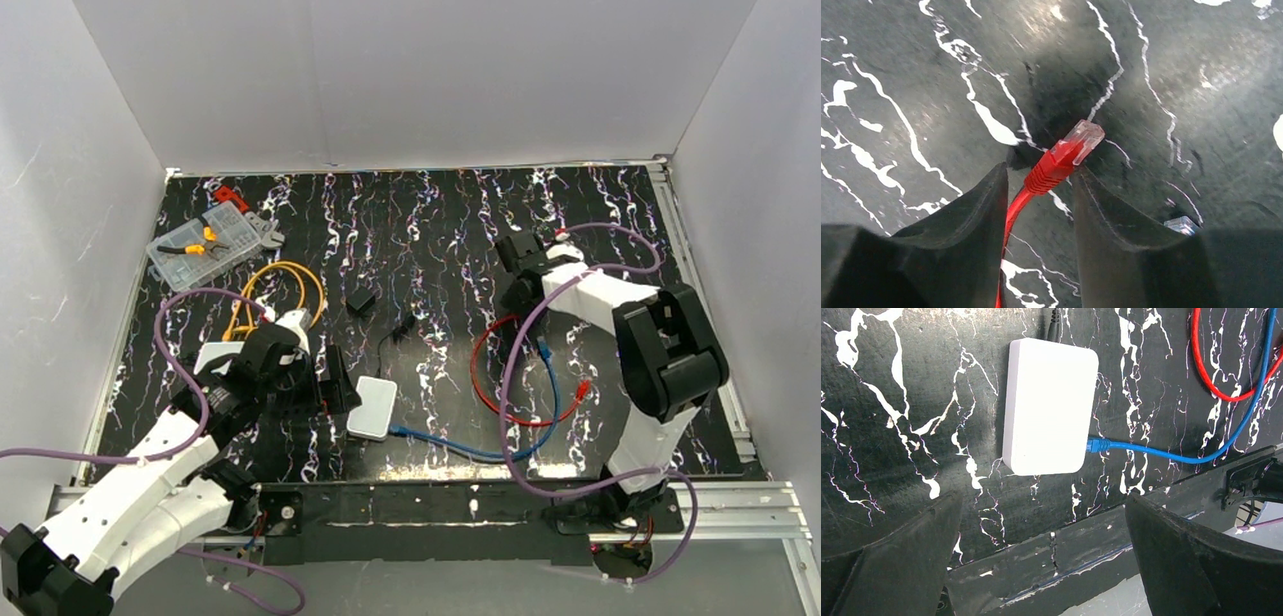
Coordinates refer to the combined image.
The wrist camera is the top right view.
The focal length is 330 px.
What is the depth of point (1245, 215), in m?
0.15
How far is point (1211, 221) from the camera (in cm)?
15.0
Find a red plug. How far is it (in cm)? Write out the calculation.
Pixel: (1068, 155)
Edge pixels: (1052, 148), (1072, 169)
Span in pixels = sqrt((1072 - 1052)**2 + (169 - 148)**2) = 29 px
Actual span ~ 1.3 cm
Distance from the camera = focal length * actual span / span in pixels = 330 * 1.3 / 29 = 14.8 cm
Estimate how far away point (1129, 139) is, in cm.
14.3
